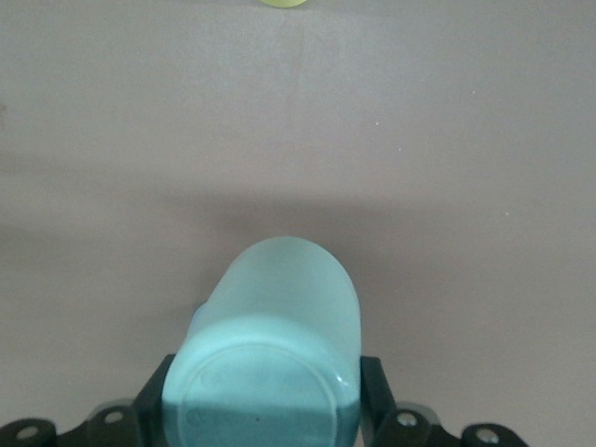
* **point 137,173 camera distance:** 0.397 m.
* **the mint green cup @ 268,385 range from camera:** 0.118 m.
* **viewer distance to point 90,23:** 0.366 m.
